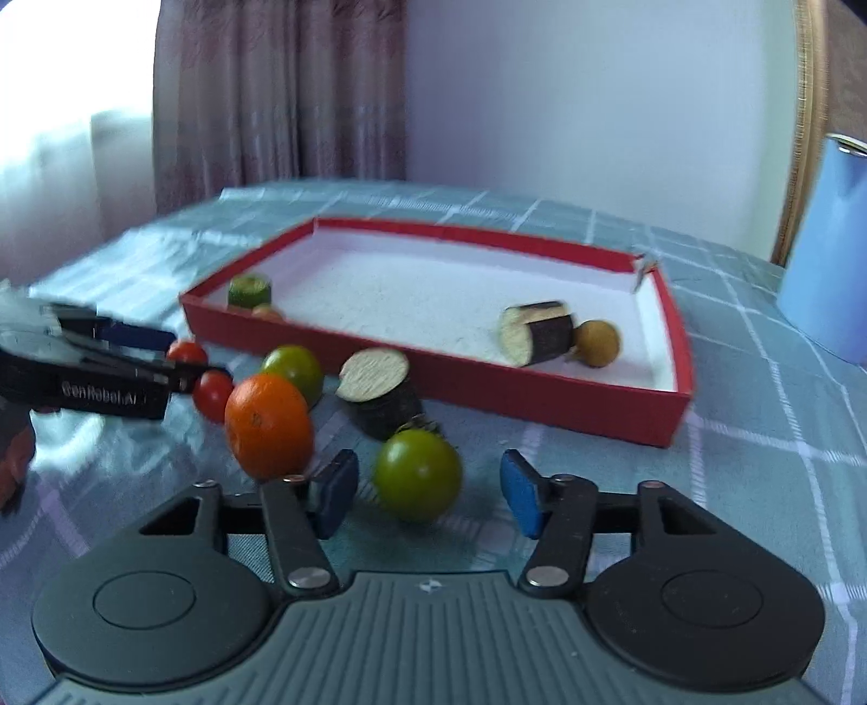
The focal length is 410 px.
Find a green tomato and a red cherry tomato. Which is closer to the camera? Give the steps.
Green tomato: pixel (416, 473), depth ≈ 13.7 cm
Red cherry tomato: pixel (215, 385), depth ≈ 18.3 cm
Depths: 13.7 < 18.3
Closer to the camera: green tomato
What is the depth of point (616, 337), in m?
0.219
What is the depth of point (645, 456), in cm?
17.5
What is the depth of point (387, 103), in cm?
120.9
